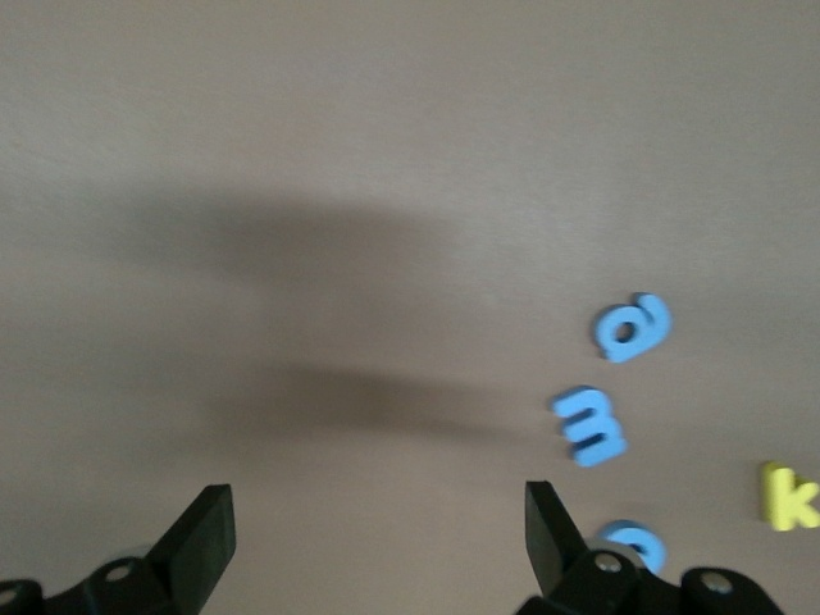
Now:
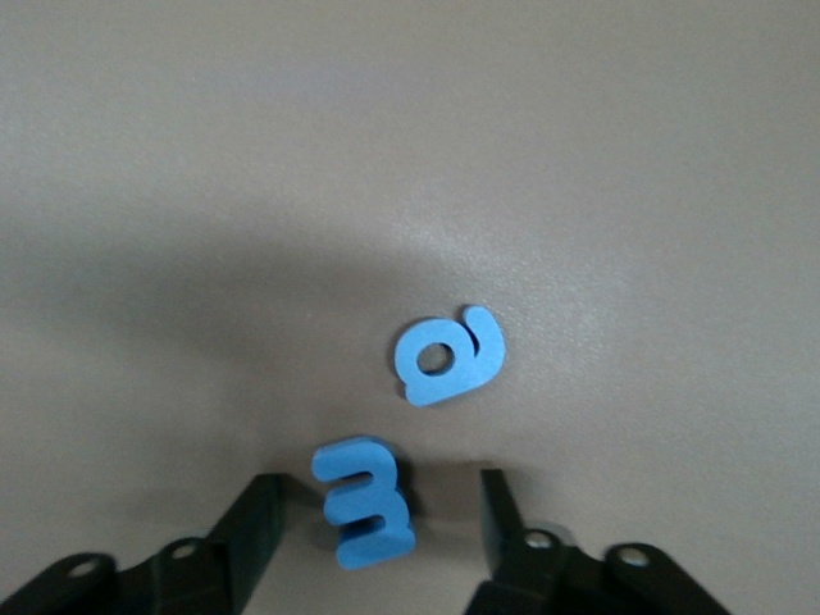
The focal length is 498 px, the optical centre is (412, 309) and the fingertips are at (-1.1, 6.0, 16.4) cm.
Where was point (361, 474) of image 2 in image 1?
[587, 410]
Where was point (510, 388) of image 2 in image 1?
[674, 343]
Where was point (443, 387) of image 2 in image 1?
[633, 349]
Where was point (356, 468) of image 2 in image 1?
[583, 406]
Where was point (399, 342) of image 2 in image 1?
[598, 323]
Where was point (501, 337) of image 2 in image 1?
[668, 312]
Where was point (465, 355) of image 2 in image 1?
[645, 327]
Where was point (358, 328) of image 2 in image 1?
[563, 314]
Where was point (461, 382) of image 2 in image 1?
[645, 344]
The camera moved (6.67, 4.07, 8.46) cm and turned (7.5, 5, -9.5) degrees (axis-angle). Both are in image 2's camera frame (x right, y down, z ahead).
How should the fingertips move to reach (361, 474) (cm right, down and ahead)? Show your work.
Same point in image 1: (587, 410)
Lens distortion: small
Corrected for the turn = (587, 410) rotated by (-7.5, -5, 9.5) degrees = (521, 501)
Parallax in x = 521 − 361 = 160 px
Pixels from centre = 521 − 412 = 109 px
Depth = (focal length × move right − pixels from centre × move ahead) ÷ parallax = (498 × 6.67 − 109 × 8.46) ÷ 160 = (3321.66 − 922.14) ÷ 160 = 2399.52 ÷ 160 = 15.0 cm
Right of the camera = (x − centre x) × depth ÷ focal length = (361 − 412) × 15.0 ÷ 498 = -1.5 cm
Down from the camera = (y − centre y) × depth ÷ focal length = (474 − 309) × 15.0 ÷ 498 = 5.0 cm
From the fingertips = (right, down, depth) − fingertips = (-1.5, 5.0, 15.0) − (-1.1, 6.0, 16.4) = (-0.4, -1.0, -1.4) cm
Is that point where the fingertips would close? maybe
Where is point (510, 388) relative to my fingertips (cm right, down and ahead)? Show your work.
Same point in image 1: (674, 343)
Lens distortion: small
Corrected for the turn = (674, 343) rotated by (-7.5, -5, 9.5) degrees = (612, 445)
Parallax in x = 612 − 510 = 102 px
Pixels from centre = 612 − 412 = 200 px
Depth = (focal length × move right − pixels from centre × move ahead) ÷ parallax = (498 × 6.67 − 200 × 8.46) ÷ 102 = (3321.66 − 1692) ÷ 102 = 1629.66 ÷ 102 = 16.0 cm
Right of the camera = (x − centre x) × depth ÷ focal length = (510 − 412) × 16.0 ÷ 498 = 3.1 cm
Down from the camera = (y − centre y) × depth ÷ focal length = (388 − 309) × 16.0 ÷ 498 = 2.5 cm
From the fingertips = (right, down, depth) − fingertips = (3.1, 2.5, 16.0) − (-1.1, 6.0, 16.4) = (4.2, -3.5, -0.4) cm
Is that point where the fingertips would close? no
